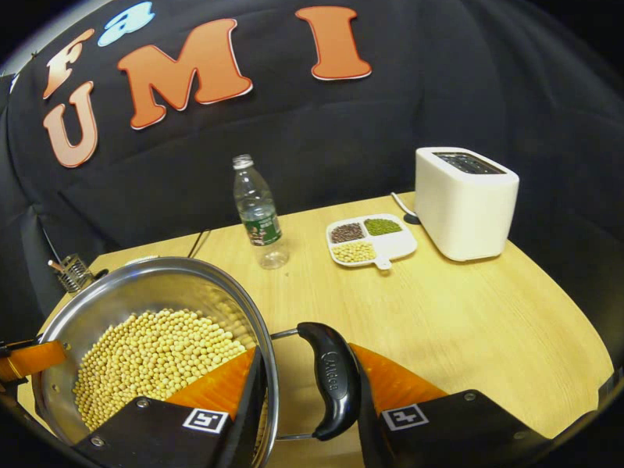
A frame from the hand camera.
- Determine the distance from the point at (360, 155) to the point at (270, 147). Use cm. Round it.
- 23 centimetres
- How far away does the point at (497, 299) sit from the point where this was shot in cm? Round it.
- 27 centimetres
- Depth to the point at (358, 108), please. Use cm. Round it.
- 55 centimetres
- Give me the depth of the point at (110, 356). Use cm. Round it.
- 16 centimetres
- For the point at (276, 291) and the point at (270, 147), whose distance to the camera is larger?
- the point at (270, 147)
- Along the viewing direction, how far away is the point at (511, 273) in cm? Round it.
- 30 centimetres
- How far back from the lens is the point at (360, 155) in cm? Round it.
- 62 centimetres
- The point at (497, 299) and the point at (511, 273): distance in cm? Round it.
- 7 centimetres
